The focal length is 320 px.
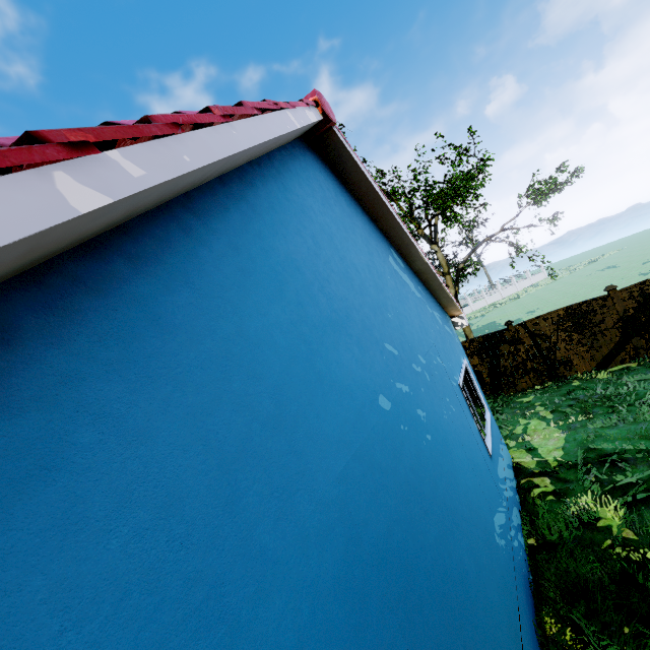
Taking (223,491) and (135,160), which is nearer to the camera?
(135,160)

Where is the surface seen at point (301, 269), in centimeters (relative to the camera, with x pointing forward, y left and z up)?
(242, 18, 41)

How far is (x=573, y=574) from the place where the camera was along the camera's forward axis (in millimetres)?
4754

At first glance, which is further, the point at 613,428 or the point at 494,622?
the point at 613,428

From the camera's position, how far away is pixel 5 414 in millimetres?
809

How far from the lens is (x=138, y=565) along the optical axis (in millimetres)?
920

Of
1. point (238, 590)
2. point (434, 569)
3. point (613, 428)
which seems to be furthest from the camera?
point (613, 428)

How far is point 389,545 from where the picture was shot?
6.64ft

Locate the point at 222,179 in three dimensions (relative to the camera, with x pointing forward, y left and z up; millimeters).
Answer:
(2000, 628, 897)

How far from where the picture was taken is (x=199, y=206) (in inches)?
67.7

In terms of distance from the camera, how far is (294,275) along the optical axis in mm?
2291

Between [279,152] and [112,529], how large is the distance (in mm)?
2925

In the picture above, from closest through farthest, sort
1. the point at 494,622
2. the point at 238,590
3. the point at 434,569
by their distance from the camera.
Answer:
the point at 238,590
the point at 434,569
the point at 494,622

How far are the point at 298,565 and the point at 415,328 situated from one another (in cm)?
375

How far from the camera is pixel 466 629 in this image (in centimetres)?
248

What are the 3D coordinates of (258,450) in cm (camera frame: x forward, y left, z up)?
(144, 29, -55)

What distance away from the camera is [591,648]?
142 inches

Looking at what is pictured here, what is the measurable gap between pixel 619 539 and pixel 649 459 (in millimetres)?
2358

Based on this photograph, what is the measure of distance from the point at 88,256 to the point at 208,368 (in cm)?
59

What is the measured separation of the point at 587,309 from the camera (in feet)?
35.4

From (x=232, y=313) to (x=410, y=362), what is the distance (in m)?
2.74

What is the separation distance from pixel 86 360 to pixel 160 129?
88cm

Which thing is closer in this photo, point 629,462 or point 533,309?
point 629,462
